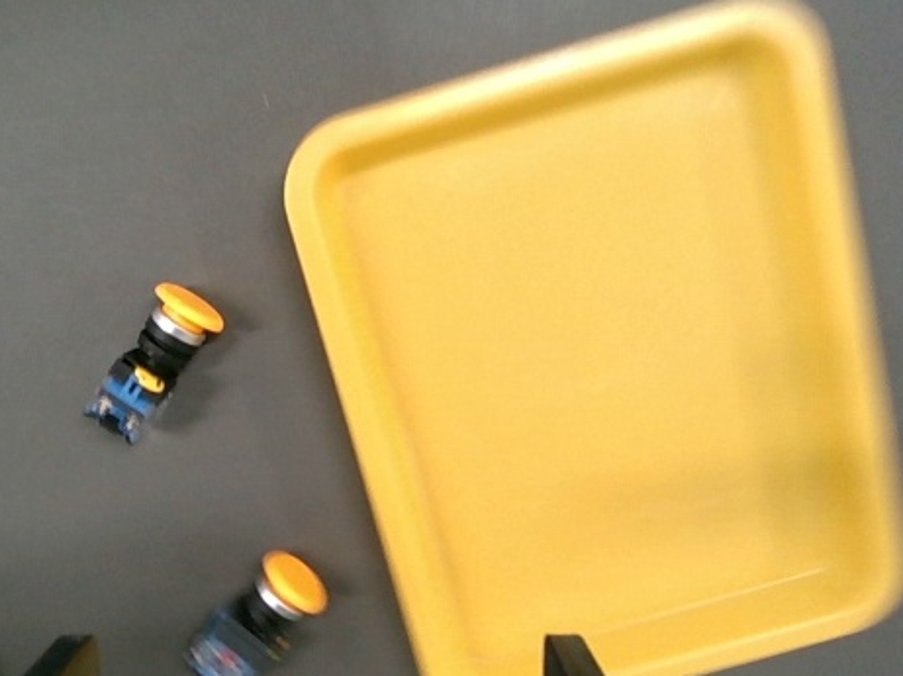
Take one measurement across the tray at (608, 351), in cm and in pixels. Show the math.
Real span ≈ 32.7 cm
Opposite edges: (536, 58), (712, 670)
Span in pixels = √((712 − 536)² + (670 − 58)²) = 637 px
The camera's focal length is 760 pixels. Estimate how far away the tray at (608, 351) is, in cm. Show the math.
Depth = focal length × real span / span in pixels = 760 × 32.7 / 637 = 39.0 cm
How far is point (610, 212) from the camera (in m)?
0.393
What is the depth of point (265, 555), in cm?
42.6
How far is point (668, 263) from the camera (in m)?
0.398
